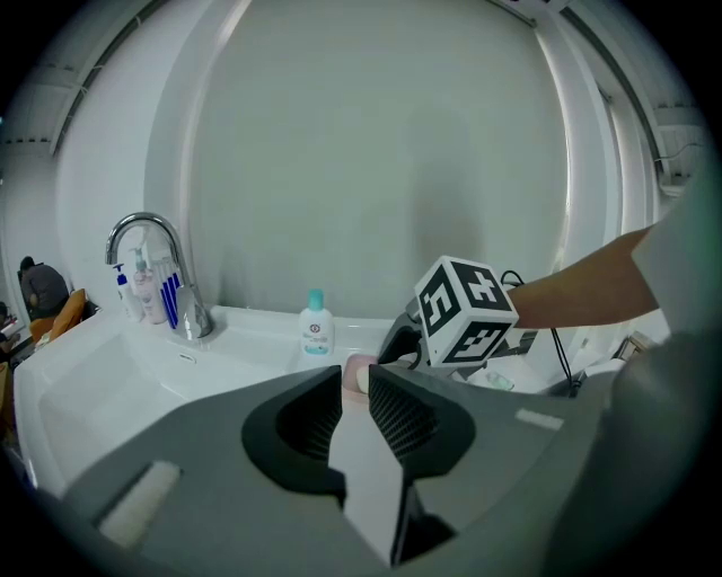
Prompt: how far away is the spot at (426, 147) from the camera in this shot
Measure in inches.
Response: about 15.3in

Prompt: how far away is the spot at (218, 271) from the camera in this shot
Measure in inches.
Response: about 18.4in

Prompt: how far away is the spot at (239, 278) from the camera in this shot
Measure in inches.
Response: about 18.9in

